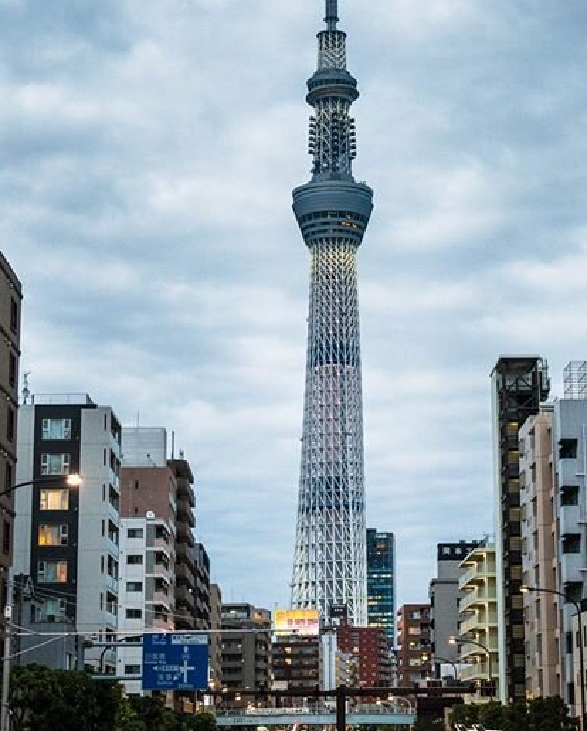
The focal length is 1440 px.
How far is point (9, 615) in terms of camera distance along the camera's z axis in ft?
161

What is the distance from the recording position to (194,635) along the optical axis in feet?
242

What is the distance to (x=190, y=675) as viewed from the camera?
74.1 m

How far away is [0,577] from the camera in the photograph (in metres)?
75.5

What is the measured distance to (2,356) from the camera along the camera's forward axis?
257 ft

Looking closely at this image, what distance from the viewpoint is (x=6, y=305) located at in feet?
262

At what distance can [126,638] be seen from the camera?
3147 inches

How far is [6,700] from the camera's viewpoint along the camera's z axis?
4885 cm
